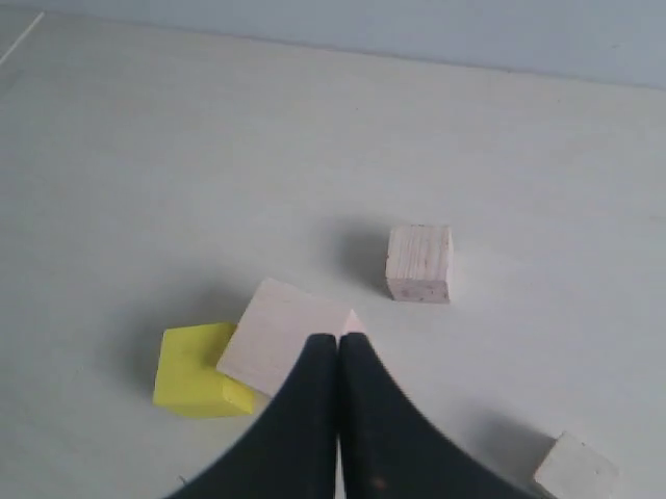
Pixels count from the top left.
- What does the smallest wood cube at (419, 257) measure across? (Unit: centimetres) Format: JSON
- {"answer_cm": 5.2}
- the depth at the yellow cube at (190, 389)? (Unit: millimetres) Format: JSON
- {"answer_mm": 402}
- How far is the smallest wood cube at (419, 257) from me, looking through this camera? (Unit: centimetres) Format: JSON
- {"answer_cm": 41.9}
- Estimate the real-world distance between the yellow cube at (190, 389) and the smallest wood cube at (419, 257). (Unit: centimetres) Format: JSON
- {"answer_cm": 20.9}
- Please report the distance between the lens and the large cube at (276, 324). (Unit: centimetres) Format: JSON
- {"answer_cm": 38.8}
